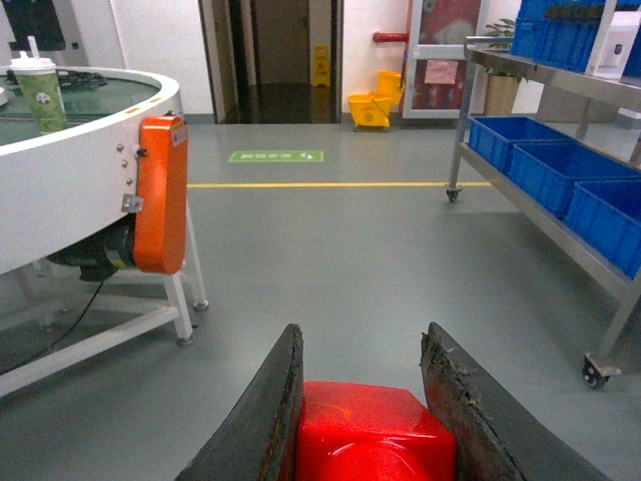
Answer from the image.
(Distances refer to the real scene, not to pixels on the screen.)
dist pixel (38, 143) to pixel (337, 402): 100 centimeters
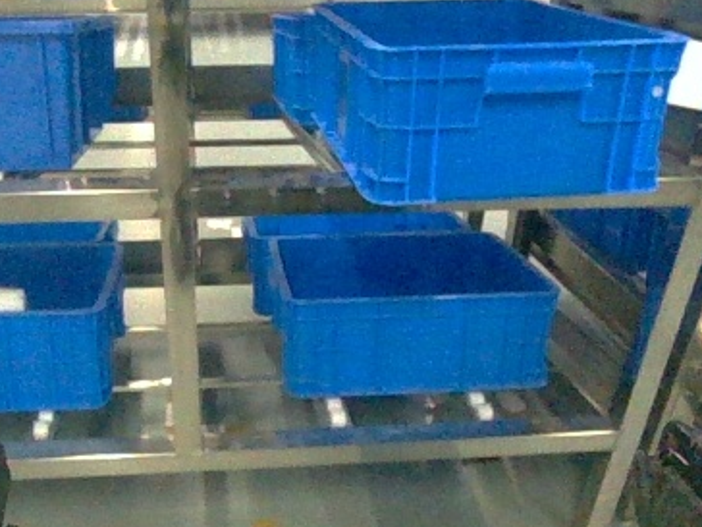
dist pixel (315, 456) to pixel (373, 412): 20 centimeters
